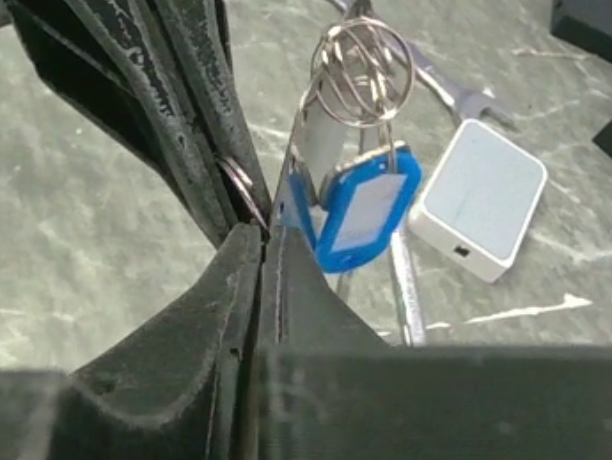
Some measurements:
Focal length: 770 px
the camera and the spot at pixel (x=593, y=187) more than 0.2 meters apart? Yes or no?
Yes.
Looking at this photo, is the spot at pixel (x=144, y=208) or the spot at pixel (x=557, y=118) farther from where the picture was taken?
spot at pixel (x=557, y=118)
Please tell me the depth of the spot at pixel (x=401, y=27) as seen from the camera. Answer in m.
0.606
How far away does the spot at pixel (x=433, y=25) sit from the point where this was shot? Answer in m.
0.621
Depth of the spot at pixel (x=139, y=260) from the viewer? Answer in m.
0.425
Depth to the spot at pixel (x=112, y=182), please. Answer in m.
0.445
